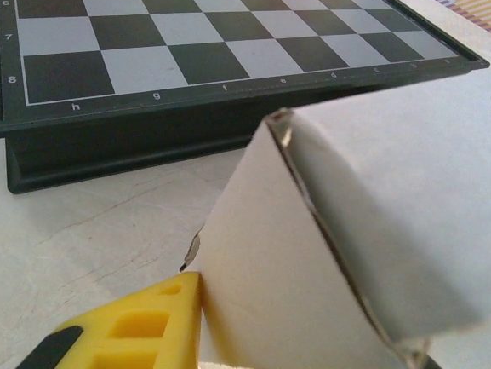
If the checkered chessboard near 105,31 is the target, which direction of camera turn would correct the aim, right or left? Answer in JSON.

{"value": "left"}

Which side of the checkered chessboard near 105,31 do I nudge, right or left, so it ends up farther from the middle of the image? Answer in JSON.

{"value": "right"}

